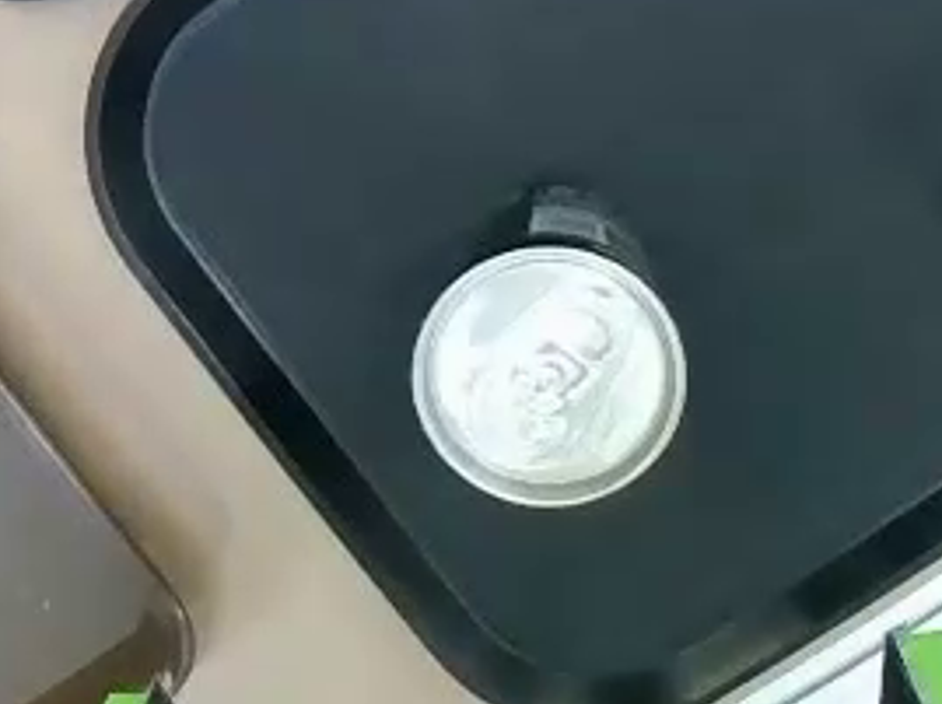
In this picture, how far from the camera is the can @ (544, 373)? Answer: 25.2 centimeters
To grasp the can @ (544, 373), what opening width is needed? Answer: 5.5 centimeters
